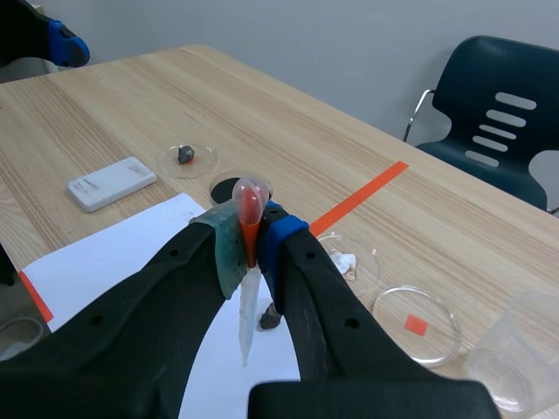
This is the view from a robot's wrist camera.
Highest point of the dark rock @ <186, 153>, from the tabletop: 2.0 centimeters
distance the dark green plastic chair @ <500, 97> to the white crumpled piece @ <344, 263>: 93.5 centimeters
